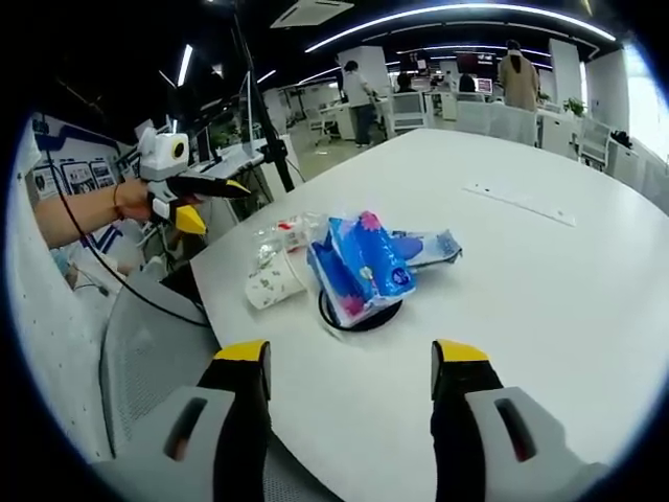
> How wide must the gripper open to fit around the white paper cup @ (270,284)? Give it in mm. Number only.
55
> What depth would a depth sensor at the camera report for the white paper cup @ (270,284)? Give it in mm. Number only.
289
